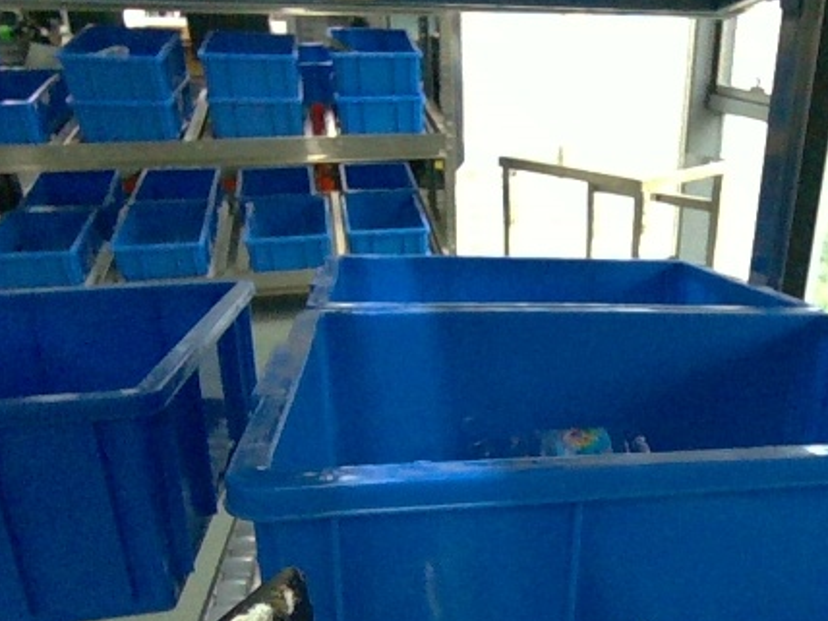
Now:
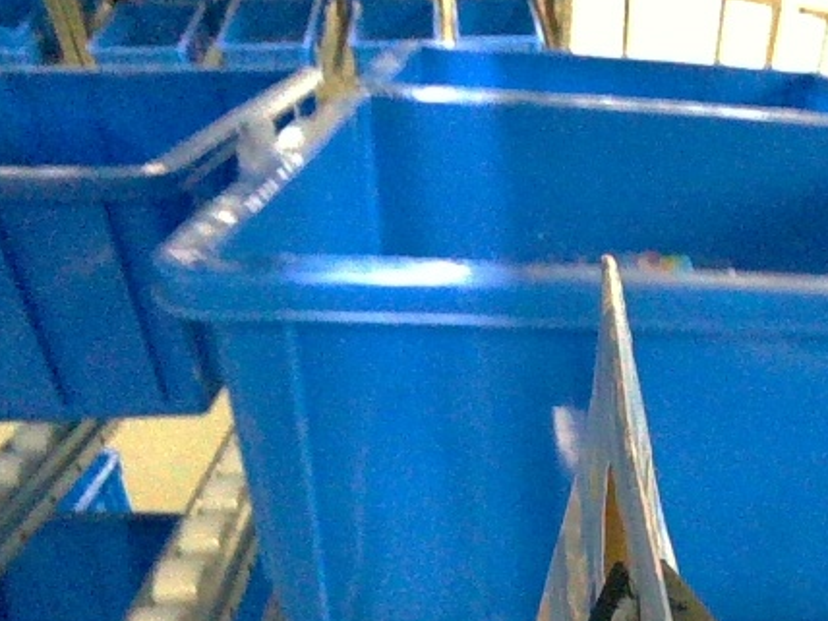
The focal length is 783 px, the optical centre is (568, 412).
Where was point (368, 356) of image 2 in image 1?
[396, 543]
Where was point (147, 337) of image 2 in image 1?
[123, 541]
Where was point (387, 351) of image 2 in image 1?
[411, 537]
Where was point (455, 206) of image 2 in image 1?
[397, 400]
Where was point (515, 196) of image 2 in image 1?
[449, 389]
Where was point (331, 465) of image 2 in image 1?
out of view
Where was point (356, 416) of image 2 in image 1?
[384, 592]
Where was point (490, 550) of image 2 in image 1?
out of view
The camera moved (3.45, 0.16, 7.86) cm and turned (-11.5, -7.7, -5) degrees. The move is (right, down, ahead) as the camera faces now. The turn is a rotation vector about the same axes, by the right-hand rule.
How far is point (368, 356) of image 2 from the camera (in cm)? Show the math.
In image 1: (396, 543)
Lens distortion: small
Corrected for the turn = (396, 543) rotated by (11.5, 7.7, 5) degrees = (502, 373)
Parallax in x = 502 - 368 = 134 px
Pixels from centre = 502 - 568 = -66 px
Depth = (focal length * move right - pixels from centre * move ahead) / parallax = (783 * 3.45 - (-66) * 7.86) / 134 = (2701.35 - (-518.76)) / 134 = 3220.11 / 134 = 24.0 cm
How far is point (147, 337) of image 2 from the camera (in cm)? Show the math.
In image 1: (123, 541)
Lens distortion: small
Corrected for the turn = (123, 541) rotated by (11.5, 7.7, 5) degrees = (254, 348)
Parallax in x = 254 - 147 = 107 px
Pixels from centre = 254 - 568 = -314 px
Depth = (focal length * move right - pixels from centre * move ahead) / parallax = (783 * 3.45 - (-314) * 7.86) / 107 = (2701.35 - (-2468.04)) / 107 = 5169.39 / 107 = 48.3 cm
